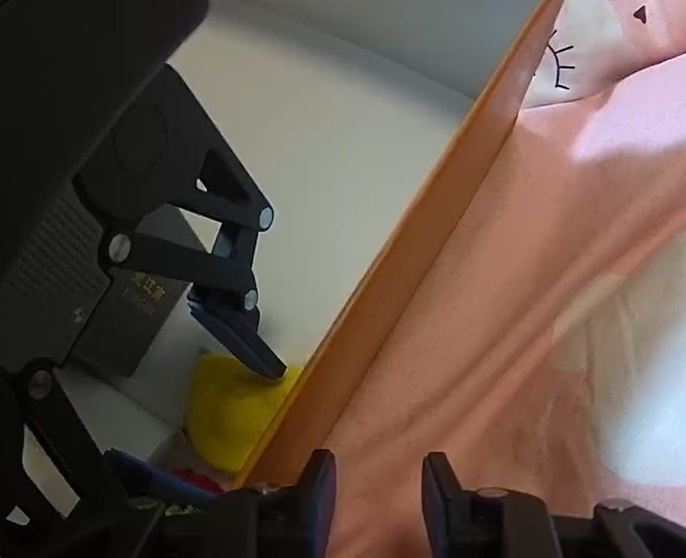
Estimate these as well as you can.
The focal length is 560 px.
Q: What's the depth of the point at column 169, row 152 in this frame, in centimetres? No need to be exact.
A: Estimated at 15cm.
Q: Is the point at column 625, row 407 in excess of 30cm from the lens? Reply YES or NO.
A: NO.
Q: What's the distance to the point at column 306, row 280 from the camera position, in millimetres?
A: About 273mm from the camera.
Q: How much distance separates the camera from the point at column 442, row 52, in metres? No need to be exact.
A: Approximately 0.28m.
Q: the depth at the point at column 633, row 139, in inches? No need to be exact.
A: I'd say 10in.
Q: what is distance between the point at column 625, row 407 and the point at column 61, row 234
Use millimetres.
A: Just about 180mm.
